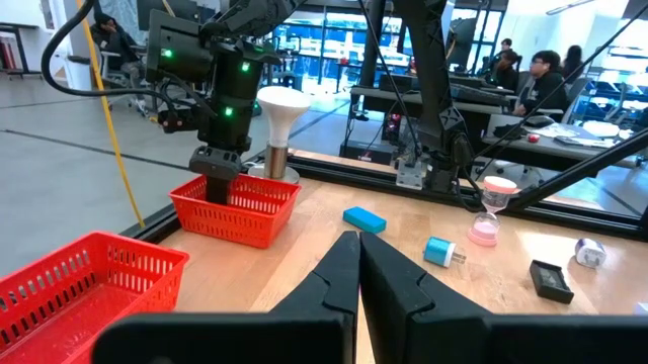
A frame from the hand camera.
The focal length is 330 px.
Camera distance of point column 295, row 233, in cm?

47.2cm

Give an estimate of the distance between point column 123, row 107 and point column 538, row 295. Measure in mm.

5241mm

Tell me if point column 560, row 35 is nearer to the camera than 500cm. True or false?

True

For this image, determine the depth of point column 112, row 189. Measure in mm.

2329mm

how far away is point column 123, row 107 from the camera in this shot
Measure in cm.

447.8cm

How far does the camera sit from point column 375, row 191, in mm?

646mm

